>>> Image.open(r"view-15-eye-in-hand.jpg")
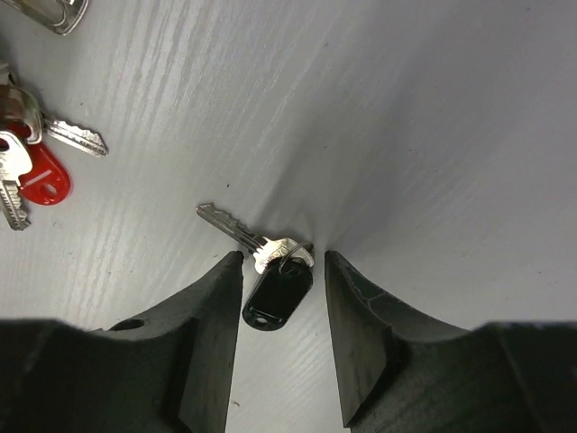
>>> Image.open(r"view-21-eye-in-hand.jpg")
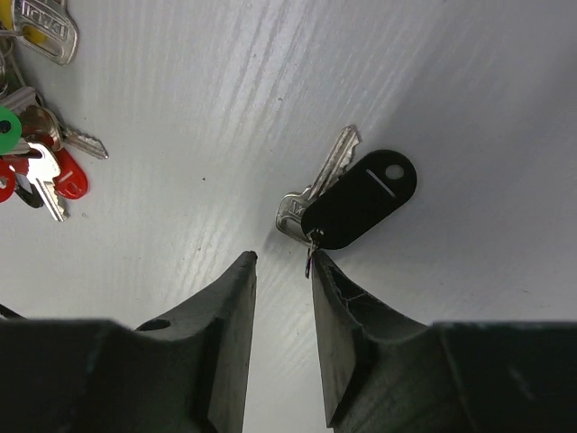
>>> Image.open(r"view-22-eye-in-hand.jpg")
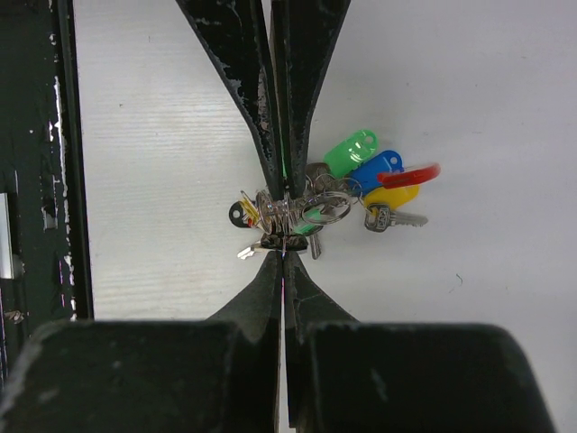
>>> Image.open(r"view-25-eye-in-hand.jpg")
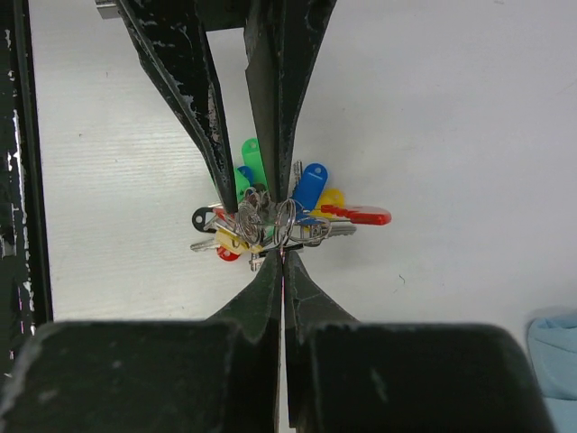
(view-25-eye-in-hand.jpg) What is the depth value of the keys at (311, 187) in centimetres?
Approximately 29.8 centimeters.
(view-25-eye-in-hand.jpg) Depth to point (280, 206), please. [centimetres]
Approximately 16.5 centimeters.
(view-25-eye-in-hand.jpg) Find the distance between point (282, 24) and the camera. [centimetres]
Approximately 10.1 centimeters.
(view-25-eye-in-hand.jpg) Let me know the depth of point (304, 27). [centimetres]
Approximately 10.4 centimeters.
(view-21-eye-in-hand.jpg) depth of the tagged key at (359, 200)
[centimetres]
Approximately 12.7 centimeters.
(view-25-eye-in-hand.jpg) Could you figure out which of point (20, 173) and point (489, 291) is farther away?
Point (489, 291).
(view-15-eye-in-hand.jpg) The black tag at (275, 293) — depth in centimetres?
Approximately 15.1 centimeters.
